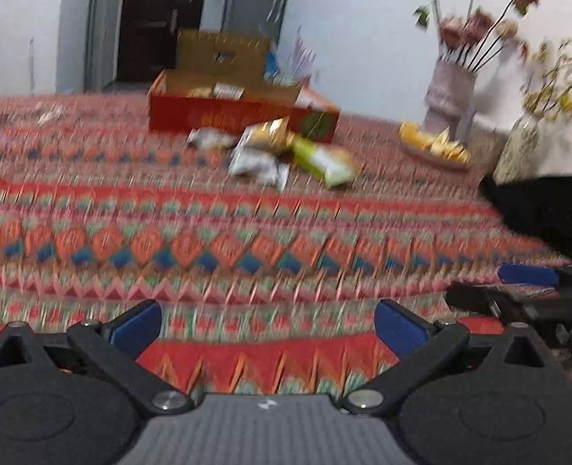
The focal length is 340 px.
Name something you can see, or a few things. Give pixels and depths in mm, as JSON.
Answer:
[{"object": "patterned tablecloth", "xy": [182, 235], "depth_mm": 293}, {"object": "open red cardboard box", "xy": [240, 109], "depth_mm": 519}, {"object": "black cloth", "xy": [546, 208], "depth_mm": 434}]

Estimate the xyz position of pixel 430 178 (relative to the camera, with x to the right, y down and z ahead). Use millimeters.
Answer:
(264, -96, 566)

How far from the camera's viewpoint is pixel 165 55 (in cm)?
407.8

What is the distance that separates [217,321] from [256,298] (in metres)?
0.04

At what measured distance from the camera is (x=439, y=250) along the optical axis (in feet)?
1.18

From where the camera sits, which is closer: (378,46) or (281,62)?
(378,46)

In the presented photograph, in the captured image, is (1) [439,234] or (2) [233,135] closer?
(1) [439,234]

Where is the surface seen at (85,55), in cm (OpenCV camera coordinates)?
(-211.3, -187.5, 273.0)

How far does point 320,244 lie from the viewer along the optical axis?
32.5cm

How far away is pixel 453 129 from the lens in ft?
2.69

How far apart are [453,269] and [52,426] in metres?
0.36

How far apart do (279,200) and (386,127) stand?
1.969ft

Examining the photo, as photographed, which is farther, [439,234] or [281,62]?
[281,62]

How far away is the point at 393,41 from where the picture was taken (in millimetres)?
1238

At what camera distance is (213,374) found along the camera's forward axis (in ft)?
0.61

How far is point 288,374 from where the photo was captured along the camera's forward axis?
7.70 inches

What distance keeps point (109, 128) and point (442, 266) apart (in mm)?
535

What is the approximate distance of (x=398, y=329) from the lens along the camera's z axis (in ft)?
0.38
